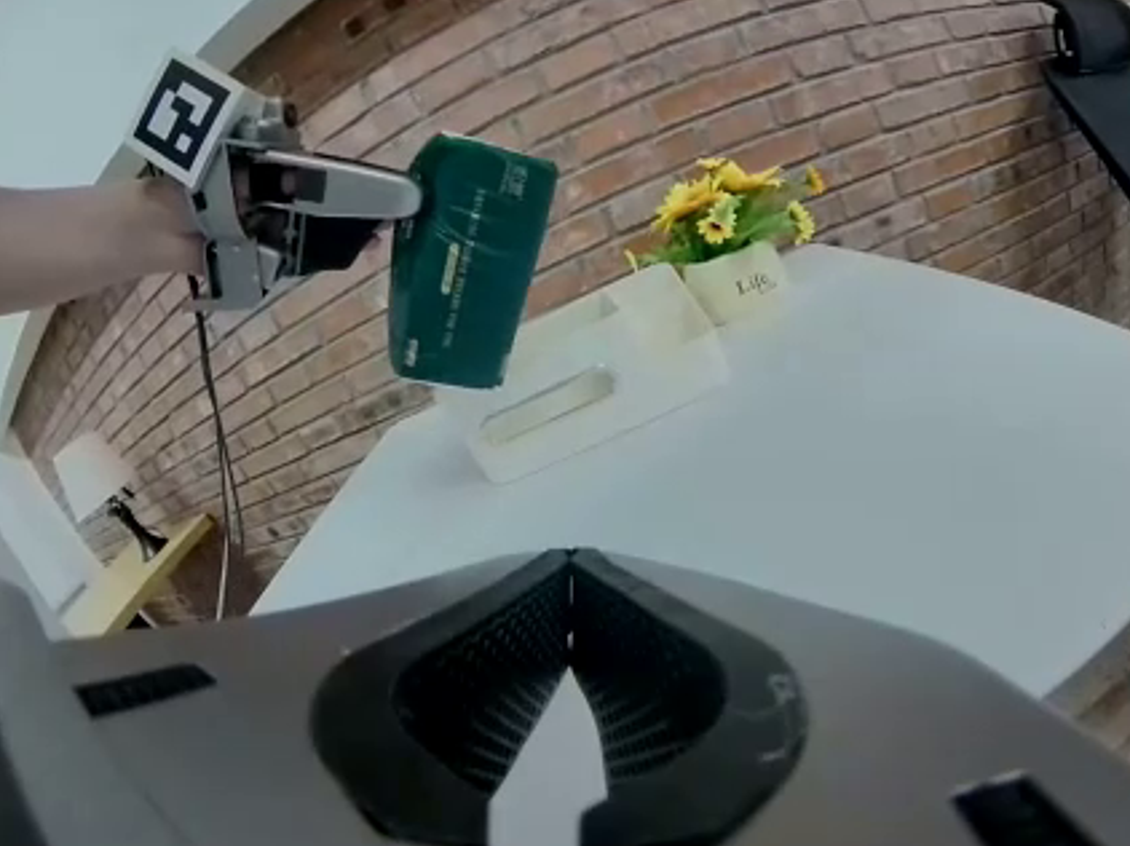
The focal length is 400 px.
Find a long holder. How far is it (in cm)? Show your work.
Location: (587, 386)
Edge pixels: (459, 431), (705, 318)
Size in the image = √((705 - 459)² + (431 - 318)²) = 271 px
Actual size ≈ 23.9 cm
Depth = focal length · actual size / size in the image = 400 · 23.9 / 271 = 35.3 cm
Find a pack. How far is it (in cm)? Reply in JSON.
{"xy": [467, 258], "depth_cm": 23.6}
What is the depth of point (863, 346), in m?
0.30
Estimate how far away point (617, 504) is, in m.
0.27
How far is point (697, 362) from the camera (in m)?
0.34
